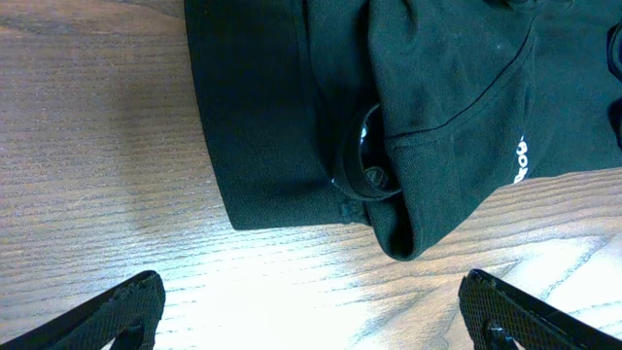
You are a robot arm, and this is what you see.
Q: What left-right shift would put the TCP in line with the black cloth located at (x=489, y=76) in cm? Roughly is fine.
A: 12 to the right
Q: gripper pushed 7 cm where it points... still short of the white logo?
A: yes
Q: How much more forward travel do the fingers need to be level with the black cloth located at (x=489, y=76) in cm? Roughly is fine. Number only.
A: 15
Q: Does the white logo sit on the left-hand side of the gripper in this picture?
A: no
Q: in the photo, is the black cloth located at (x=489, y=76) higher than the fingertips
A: yes
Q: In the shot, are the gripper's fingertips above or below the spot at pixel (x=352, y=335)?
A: above
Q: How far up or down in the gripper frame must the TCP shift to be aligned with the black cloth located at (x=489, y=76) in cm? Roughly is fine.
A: 4 up
